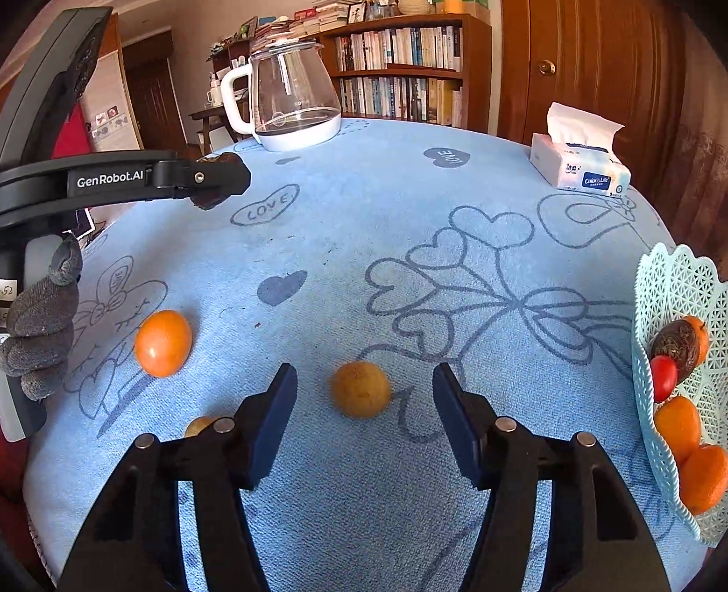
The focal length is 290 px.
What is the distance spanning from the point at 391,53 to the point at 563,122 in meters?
1.159

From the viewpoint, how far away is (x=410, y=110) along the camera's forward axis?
44.53 inches

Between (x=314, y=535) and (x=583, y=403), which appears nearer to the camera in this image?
(x=314, y=535)

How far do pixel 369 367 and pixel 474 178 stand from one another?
10.23 inches

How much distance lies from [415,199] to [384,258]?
0.091 meters

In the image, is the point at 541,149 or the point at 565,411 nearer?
the point at 565,411

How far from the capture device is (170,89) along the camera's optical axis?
304.7cm

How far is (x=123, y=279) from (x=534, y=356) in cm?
37.0

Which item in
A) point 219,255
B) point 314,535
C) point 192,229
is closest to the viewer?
point 314,535

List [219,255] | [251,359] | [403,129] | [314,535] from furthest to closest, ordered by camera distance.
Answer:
[403,129]
[219,255]
[251,359]
[314,535]

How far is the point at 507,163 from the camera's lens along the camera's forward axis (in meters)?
0.321

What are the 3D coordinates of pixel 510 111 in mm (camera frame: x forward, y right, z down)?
(951, 646, -810)

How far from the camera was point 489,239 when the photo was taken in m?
0.212

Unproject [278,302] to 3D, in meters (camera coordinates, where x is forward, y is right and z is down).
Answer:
(0.189, -0.058, 0.004)

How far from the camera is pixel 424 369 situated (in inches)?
5.74

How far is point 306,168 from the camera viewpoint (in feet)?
1.099

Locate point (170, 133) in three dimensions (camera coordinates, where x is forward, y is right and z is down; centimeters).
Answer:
(350.6, -331.5, -279.7)

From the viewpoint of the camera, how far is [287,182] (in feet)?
1.022

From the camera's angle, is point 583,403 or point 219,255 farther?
point 219,255

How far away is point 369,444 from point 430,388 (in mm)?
42

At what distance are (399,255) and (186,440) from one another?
179 mm

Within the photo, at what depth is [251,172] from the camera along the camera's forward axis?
0.352 m

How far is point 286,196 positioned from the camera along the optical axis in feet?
0.951
